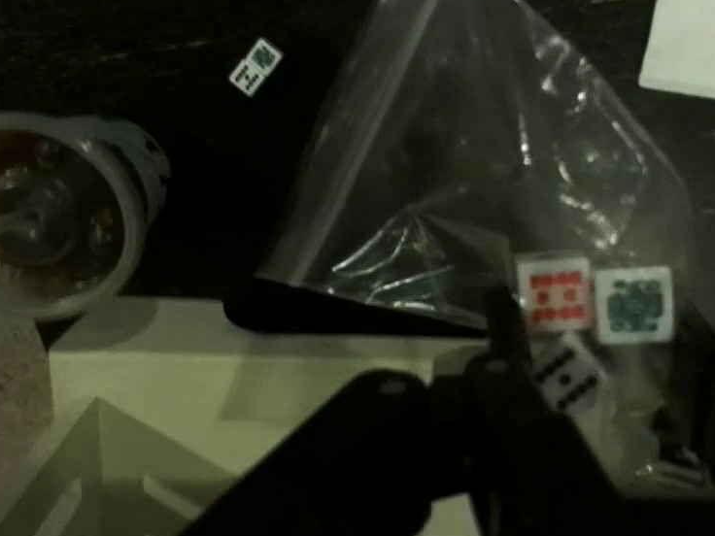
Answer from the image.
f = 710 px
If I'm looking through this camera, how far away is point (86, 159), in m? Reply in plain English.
The camera sees point (86, 159) at a depth of 0.327 metres.
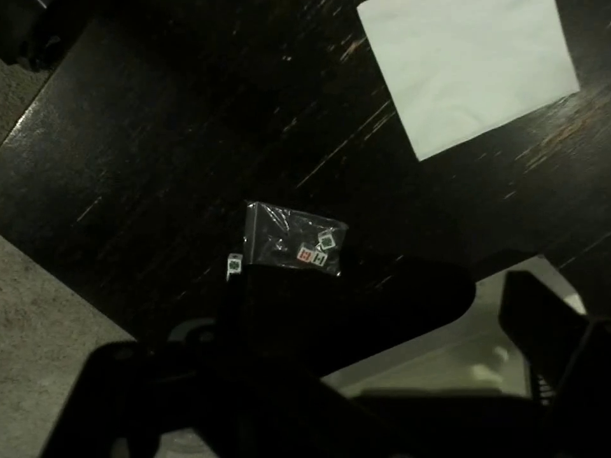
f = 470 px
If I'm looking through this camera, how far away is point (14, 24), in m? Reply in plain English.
The camera sees point (14, 24) at a depth of 0.754 metres.
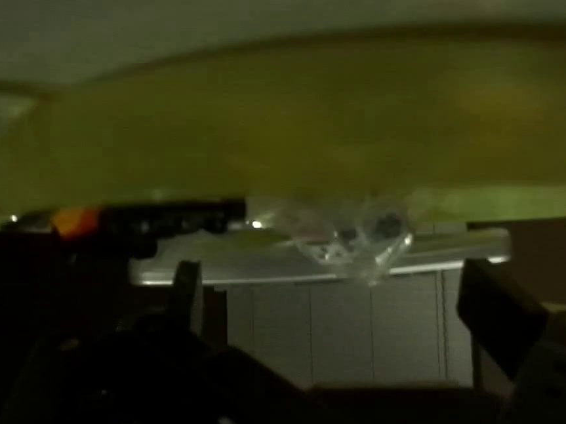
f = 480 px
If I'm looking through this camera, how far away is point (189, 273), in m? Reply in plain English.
The camera sees point (189, 273) at a depth of 0.143 metres.
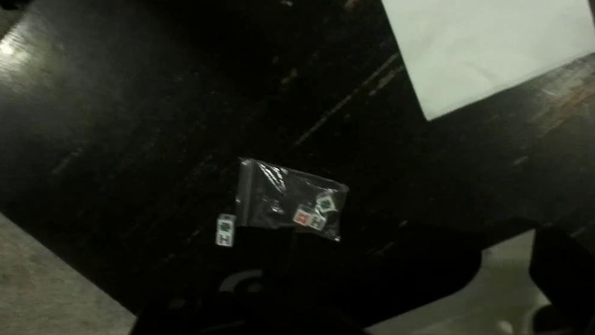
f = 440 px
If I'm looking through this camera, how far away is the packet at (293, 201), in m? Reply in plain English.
The camera sees the packet at (293, 201) at a depth of 0.477 metres.
